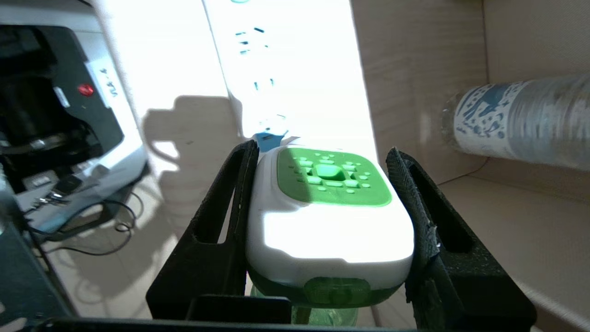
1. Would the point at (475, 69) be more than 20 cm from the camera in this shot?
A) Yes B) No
A
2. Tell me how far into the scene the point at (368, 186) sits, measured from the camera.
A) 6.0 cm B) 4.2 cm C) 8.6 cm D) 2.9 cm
C
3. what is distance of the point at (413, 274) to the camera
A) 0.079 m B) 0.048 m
A
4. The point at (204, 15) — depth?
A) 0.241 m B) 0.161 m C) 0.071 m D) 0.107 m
A
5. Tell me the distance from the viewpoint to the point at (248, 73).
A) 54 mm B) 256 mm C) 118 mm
B
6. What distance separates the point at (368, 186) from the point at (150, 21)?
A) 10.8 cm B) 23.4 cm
B
